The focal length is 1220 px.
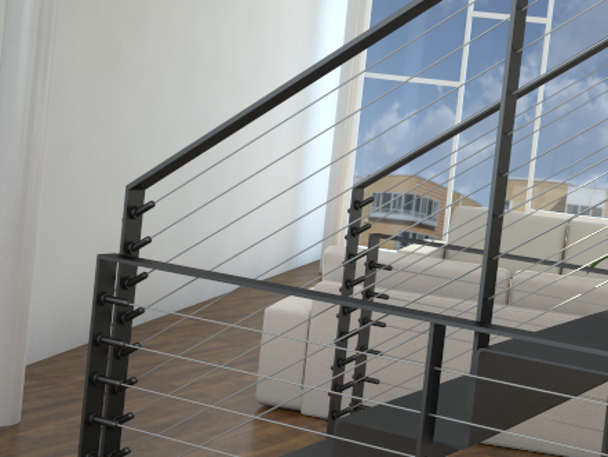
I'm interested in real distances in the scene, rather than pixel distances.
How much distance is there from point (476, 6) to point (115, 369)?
6367 mm

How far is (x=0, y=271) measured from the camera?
143 inches

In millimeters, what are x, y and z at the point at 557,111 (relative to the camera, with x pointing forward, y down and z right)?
(8188, -797, 1726)

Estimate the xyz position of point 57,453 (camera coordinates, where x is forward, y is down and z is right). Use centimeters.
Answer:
(346, 61, -67)

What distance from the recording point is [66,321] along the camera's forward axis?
473 centimetres

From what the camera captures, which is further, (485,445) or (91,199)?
(91,199)

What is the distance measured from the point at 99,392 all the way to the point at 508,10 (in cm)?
641

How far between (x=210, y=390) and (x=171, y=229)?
4.69 ft

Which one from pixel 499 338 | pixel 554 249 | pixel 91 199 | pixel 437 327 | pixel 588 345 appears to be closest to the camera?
pixel 588 345

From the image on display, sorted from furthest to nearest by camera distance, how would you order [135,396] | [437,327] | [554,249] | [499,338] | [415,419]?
[554,249], [135,396], [499,338], [415,419], [437,327]

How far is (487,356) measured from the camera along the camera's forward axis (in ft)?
6.55

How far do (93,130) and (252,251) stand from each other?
7.38 feet

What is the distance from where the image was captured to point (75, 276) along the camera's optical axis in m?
4.74

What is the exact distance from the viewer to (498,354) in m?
2.04

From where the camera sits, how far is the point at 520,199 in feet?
27.2

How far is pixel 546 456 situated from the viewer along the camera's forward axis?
386cm

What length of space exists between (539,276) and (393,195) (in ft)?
15.2

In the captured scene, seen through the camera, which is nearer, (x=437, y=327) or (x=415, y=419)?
(x=437, y=327)

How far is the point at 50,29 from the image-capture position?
141 inches

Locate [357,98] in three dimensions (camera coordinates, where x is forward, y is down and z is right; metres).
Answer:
(7.51, -0.80, 0.33)

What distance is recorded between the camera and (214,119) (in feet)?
19.6

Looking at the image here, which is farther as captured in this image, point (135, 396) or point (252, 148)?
point (252, 148)

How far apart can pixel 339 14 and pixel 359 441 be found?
608cm
